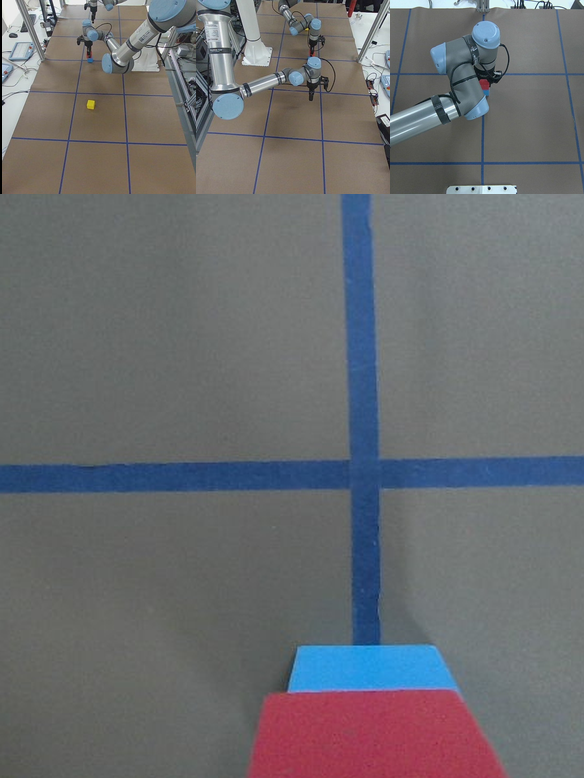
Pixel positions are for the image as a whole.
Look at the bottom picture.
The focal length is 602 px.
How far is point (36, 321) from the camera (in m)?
0.211
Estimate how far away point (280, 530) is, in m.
0.210
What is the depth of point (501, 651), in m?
0.209
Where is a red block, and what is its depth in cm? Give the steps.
Location: (377, 745)
Edge pixels: (254, 742), (487, 742)
Apparent size = 487 − 254 = 233 px
Actual size ≈ 5.2 cm
Distance = focal length × actual size / apparent size = 602 × 5.2 / 233 = 13.4 cm
